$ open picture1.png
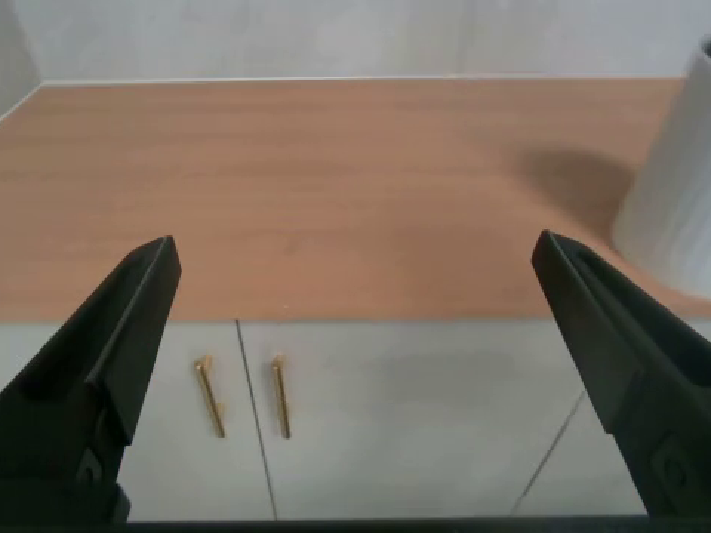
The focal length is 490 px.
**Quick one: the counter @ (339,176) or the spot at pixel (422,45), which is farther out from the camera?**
the spot at pixel (422,45)

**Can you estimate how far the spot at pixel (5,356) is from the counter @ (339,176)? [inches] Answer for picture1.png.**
16.9in

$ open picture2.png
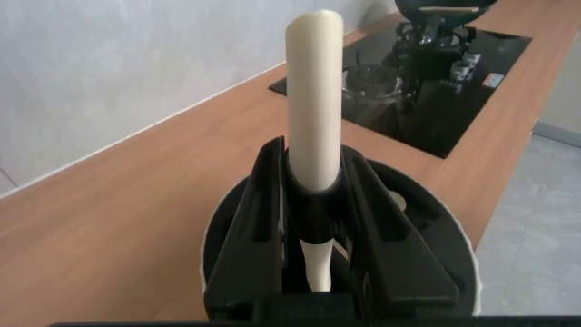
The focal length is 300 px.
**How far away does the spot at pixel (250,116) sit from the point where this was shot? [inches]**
25.6in

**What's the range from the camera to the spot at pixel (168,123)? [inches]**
24.4in

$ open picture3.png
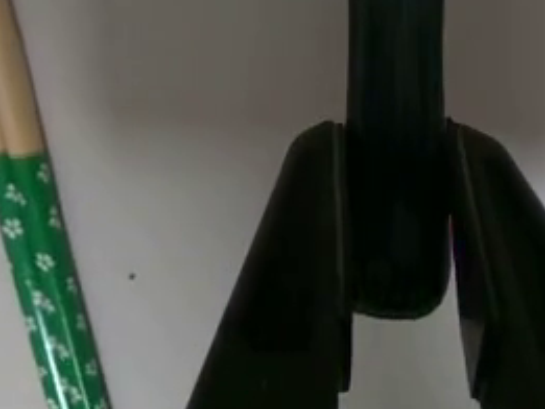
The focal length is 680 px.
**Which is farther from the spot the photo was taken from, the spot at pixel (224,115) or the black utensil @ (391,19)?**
the spot at pixel (224,115)

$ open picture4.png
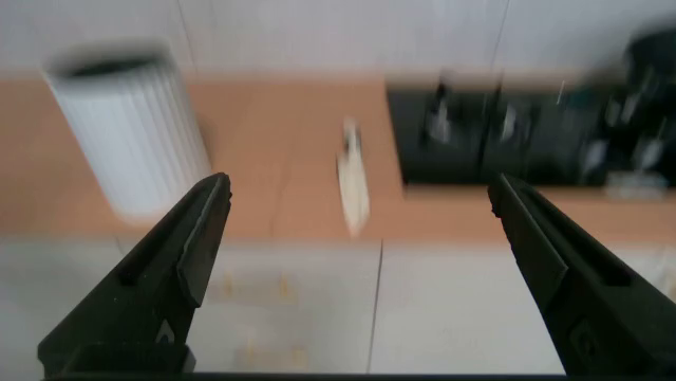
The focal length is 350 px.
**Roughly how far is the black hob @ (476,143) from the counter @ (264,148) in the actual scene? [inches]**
15.5in

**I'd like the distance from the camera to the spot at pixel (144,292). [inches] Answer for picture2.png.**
13.1in

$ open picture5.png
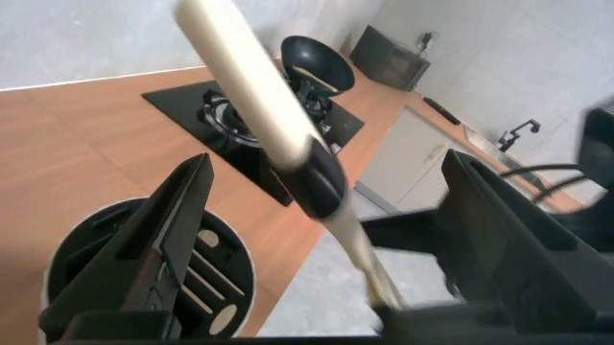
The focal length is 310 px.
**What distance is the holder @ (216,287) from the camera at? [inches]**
9.1in

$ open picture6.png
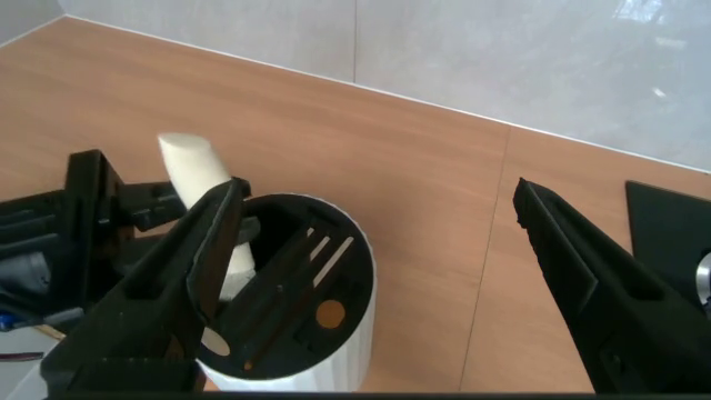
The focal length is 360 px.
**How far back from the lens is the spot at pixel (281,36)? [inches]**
27.9in

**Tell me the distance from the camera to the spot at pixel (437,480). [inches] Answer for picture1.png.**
30.2in

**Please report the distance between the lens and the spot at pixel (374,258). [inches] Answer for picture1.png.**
19.8in

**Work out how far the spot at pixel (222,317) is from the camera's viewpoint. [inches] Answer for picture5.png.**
8.6in

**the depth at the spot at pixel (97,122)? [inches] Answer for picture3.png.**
7.0in

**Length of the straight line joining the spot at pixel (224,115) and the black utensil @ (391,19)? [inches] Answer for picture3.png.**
2.8in

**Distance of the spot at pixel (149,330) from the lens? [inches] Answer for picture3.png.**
7.7in

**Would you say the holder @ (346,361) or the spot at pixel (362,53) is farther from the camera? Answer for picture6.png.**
the spot at pixel (362,53)

